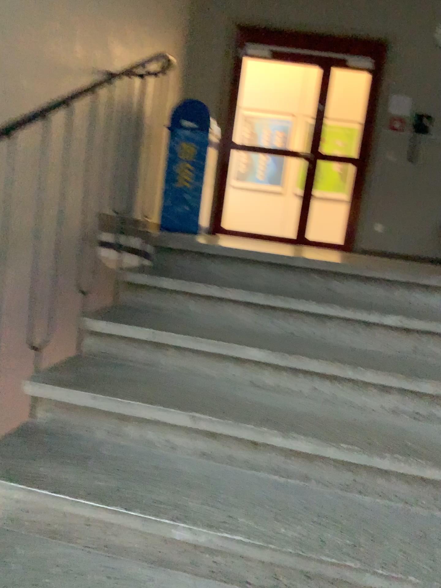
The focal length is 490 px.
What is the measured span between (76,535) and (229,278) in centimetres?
129

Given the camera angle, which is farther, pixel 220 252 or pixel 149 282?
pixel 220 252

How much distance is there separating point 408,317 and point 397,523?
1001 millimetres

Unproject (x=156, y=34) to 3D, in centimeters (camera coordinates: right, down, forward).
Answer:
(-46, -182, 353)

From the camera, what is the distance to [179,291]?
2.16 meters

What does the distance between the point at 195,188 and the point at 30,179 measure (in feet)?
6.84

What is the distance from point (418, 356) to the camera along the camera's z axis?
1.92 meters

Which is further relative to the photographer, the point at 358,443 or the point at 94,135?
the point at 94,135

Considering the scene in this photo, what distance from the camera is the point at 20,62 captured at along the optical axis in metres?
2.05

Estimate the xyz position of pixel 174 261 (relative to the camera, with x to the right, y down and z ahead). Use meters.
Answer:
(-0.22, -0.13, 2.41)

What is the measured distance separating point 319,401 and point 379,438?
258 millimetres

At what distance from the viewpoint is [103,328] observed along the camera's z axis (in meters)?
1.93

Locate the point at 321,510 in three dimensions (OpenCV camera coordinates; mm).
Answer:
(281, 613, 1351)

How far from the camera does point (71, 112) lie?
262 centimetres

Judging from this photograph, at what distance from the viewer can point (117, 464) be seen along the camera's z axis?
1458 millimetres

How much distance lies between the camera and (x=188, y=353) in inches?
73.2

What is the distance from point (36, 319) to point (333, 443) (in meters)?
1.51

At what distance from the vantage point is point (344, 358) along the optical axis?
184cm

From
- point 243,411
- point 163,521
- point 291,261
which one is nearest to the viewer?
point 163,521

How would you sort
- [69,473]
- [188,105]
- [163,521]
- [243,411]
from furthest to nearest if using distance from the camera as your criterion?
[188,105] → [243,411] → [69,473] → [163,521]

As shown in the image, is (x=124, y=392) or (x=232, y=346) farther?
(x=232, y=346)

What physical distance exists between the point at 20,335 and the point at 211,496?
50.2 inches

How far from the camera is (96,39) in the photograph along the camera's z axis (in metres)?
2.59
